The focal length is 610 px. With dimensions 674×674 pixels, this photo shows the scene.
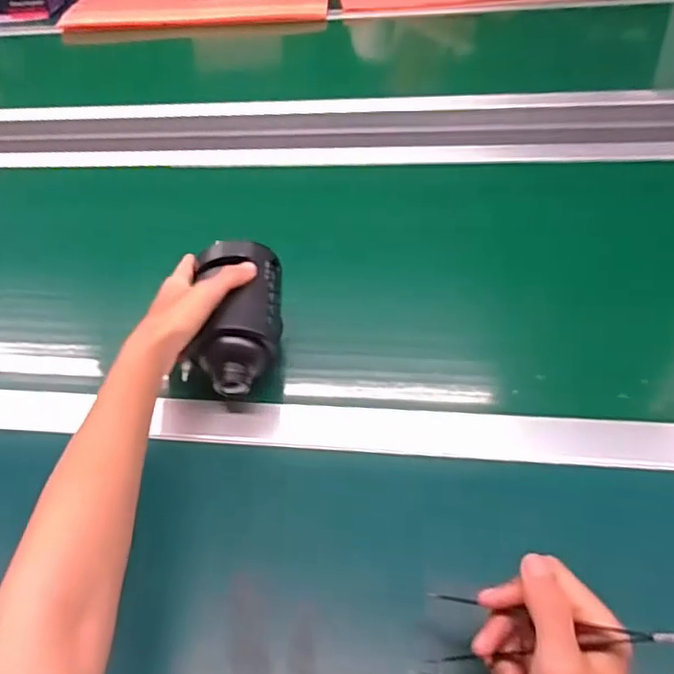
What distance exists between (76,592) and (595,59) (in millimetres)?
1521

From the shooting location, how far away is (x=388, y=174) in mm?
673

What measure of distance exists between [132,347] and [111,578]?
0.156m

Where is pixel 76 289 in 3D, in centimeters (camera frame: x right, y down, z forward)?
(-27.7, -5.0, 60.9)

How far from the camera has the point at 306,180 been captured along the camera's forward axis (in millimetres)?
661

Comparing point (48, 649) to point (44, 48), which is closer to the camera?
point (48, 649)

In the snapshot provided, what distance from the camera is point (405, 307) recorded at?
68.3cm

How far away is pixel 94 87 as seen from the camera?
1.355 metres

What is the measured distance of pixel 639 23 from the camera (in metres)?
1.344

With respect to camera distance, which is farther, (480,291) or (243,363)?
(480,291)

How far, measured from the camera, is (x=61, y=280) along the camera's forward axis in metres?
0.604

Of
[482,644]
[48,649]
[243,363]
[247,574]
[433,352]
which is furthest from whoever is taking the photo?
[433,352]

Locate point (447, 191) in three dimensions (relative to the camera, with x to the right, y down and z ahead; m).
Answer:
(0.114, -0.157, 0.680)

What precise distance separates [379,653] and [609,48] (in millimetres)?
1410

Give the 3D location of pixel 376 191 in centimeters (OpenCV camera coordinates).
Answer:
(3.9, -15.8, 67.4)

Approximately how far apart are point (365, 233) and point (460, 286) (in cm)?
11.7

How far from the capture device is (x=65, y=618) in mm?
262

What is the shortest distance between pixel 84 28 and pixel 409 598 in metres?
1.292

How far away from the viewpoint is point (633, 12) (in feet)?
4.400

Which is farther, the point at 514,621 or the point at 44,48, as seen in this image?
the point at 44,48

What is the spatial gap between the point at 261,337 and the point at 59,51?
1.152 metres

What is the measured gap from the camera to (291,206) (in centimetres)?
66.3

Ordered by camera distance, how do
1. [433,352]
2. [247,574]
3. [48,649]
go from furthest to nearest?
1. [433,352]
2. [247,574]
3. [48,649]
